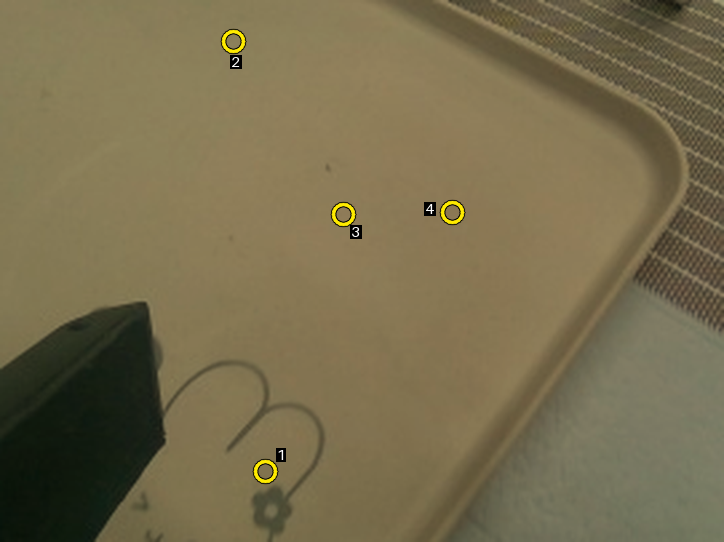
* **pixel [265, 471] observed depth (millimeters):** 166
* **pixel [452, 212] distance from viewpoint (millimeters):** 205
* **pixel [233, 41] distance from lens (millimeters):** 253
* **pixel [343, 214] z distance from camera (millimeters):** 207
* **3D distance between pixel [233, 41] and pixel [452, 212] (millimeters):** 125
